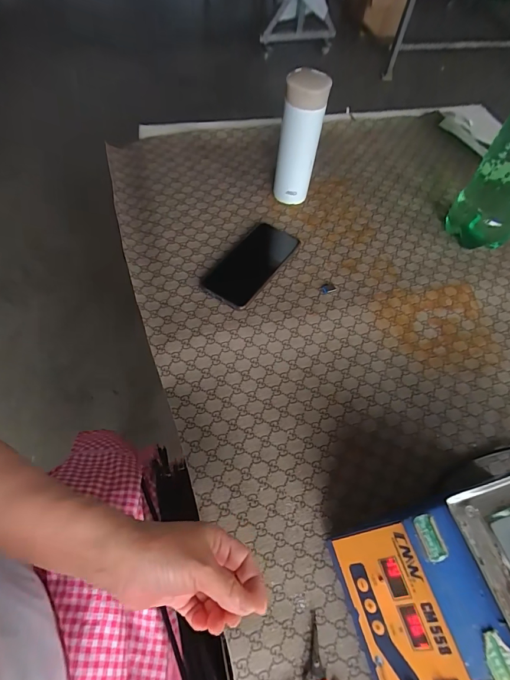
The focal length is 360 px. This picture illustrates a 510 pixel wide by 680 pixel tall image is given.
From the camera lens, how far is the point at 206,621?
28.7 cm

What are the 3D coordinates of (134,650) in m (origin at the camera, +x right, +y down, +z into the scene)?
(-0.119, 0.308, 0.361)

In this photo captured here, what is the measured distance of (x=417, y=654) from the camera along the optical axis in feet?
0.96

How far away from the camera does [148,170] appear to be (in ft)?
2.28

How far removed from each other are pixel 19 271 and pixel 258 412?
1.40 m

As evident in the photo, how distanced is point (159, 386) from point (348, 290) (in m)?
0.90

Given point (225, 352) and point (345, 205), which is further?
point (345, 205)

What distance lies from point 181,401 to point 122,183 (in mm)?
457

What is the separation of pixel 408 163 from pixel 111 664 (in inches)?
33.64

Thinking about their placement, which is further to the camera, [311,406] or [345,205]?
[345,205]

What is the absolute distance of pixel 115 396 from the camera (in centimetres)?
126.2

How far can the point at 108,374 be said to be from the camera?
126.3cm

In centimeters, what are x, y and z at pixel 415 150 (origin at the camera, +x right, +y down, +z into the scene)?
(32.0, -37.7, 72.6)

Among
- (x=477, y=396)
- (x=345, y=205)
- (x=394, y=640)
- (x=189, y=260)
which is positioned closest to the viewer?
(x=394, y=640)

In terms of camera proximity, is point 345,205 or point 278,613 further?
point 345,205

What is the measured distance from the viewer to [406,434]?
0.45m

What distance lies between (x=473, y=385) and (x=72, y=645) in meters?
0.52

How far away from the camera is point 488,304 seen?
545 millimetres

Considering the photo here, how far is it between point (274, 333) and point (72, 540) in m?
0.32

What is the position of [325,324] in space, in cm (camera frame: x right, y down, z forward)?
(9.9, -2.1, 51.0)

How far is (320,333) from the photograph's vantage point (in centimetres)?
50.6

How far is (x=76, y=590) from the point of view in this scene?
340 millimetres

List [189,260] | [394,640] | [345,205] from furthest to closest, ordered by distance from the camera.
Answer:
[345,205], [189,260], [394,640]
